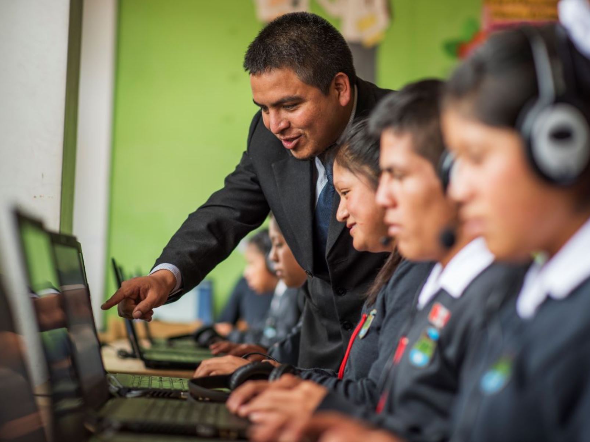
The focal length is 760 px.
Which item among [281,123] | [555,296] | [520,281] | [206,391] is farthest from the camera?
[281,123]

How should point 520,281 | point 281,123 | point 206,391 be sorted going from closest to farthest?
point 520,281 → point 206,391 → point 281,123

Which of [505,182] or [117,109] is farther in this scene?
[117,109]

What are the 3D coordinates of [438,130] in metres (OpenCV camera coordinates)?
(0.23, -0.15, 1.23)

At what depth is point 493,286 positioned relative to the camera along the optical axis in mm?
1025

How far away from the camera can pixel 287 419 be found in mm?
1006

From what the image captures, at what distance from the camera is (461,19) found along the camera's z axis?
15.9 feet

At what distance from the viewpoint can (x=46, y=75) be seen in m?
2.27

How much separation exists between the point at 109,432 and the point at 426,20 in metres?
4.27

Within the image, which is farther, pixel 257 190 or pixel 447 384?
pixel 257 190

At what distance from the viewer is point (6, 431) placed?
1.01m

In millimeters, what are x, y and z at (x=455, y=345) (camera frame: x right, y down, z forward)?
(213, 166, 1009)

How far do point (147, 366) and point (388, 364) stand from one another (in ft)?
4.77

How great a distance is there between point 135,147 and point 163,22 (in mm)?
780

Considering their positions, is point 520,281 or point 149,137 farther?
point 149,137

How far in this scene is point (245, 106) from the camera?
15.6 feet

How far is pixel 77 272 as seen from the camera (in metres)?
1.59

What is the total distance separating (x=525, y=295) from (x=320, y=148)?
1179mm

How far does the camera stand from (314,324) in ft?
7.23

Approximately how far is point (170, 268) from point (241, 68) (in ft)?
9.60

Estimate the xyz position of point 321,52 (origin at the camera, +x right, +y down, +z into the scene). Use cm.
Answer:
(7, -44, 201)

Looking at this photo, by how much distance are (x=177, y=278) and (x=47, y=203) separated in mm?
543

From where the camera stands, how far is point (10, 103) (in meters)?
2.20
